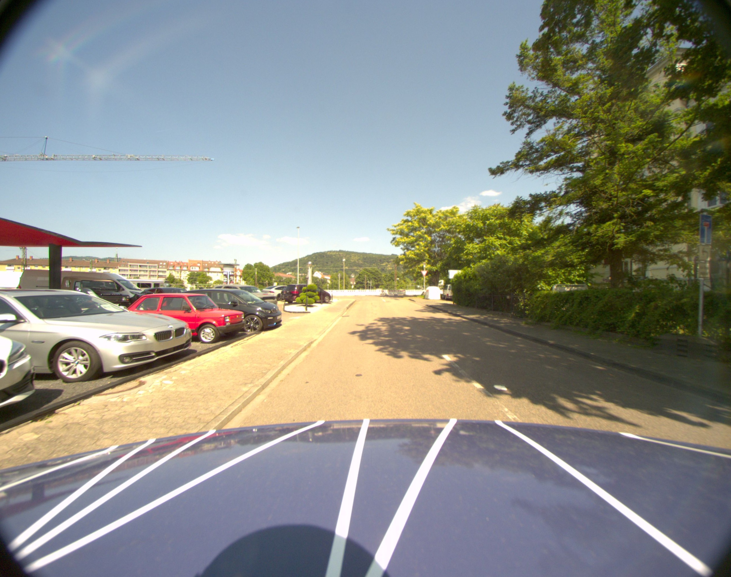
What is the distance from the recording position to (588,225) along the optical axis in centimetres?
1008

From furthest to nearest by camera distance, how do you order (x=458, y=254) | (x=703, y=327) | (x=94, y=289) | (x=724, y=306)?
(x=458, y=254) → (x=94, y=289) → (x=703, y=327) → (x=724, y=306)

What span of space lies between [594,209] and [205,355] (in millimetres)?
13829

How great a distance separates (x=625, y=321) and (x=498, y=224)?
64.7ft

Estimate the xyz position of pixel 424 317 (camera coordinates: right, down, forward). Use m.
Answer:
(3.13, 1.42, 13.90)

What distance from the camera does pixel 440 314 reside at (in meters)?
15.8

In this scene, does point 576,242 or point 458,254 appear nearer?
point 576,242

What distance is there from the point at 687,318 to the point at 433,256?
35244mm

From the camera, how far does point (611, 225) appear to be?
860 centimetres

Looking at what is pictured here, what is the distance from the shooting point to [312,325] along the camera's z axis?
1170cm

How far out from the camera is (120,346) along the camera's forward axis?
4059 millimetres

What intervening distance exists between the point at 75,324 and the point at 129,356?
5.02 feet

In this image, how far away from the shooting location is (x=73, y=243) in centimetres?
1300

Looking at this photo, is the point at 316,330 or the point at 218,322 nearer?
the point at 218,322

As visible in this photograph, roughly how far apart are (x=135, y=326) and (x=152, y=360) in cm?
96

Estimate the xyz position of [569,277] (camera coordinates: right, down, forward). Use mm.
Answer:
(14786, -1000, 18695)

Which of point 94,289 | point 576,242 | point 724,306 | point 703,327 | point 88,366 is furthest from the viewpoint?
point 94,289

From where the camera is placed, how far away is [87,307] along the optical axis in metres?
5.29

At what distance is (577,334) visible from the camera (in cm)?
849

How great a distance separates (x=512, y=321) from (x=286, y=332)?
10.2 m

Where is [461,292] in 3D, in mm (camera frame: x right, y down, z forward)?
(7221, 94, 19616)

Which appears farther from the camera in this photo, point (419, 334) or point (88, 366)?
point (419, 334)

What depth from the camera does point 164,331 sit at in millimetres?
4885
